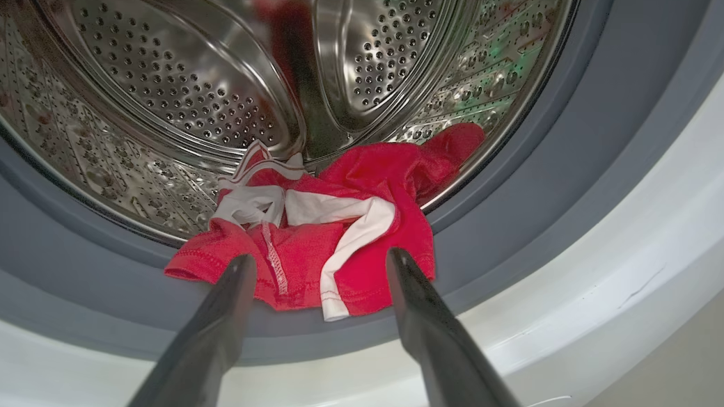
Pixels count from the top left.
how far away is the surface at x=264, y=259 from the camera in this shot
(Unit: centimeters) approx. 21.3 centimetres
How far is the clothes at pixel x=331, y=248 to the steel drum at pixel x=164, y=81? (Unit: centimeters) approx. 29.0 centimetres
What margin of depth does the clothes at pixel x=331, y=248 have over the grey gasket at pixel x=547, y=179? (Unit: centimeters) approx. 3.4 centimetres
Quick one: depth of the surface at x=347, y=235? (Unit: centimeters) approx. 22.2 centimetres
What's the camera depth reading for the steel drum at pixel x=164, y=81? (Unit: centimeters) approx. 35.6 centimetres
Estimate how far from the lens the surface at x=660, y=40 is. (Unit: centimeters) approx. 13.4 centimetres
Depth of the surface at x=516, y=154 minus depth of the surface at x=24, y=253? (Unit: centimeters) approx. 8.9 centimetres
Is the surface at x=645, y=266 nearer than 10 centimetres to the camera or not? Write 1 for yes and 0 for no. 0
